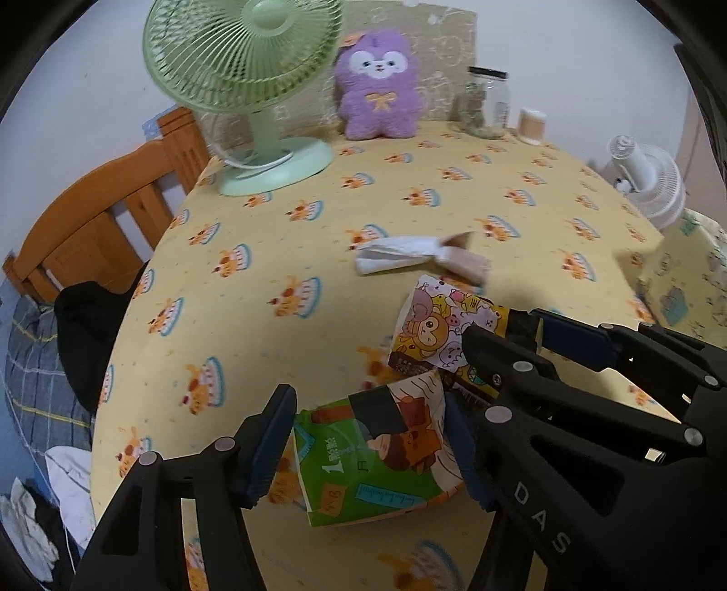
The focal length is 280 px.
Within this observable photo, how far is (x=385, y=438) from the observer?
105 mm

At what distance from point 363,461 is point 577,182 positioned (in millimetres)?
468

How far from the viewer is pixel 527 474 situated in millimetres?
45

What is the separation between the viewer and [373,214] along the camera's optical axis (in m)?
0.247

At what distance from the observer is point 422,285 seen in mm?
146

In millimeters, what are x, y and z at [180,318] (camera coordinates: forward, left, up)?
(187, 148, 0)

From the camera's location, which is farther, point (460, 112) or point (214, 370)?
point (460, 112)

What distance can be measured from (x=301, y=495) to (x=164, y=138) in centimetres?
59.7

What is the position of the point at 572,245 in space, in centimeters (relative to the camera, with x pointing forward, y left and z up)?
(21.0, -19.9, 7.0)

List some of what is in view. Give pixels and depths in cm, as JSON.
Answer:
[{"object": "green cartoon-print tissue pack", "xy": [377, 459], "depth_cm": 10.1}]

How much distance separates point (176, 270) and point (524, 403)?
0.289m

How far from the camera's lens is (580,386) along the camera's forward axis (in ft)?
0.435

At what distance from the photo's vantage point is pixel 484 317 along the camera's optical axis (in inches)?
5.18

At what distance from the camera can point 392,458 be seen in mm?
101

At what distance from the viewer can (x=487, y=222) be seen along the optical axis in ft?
0.761

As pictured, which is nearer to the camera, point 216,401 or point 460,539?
point 460,539

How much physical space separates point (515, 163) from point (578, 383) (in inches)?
13.62

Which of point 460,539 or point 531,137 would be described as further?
point 531,137
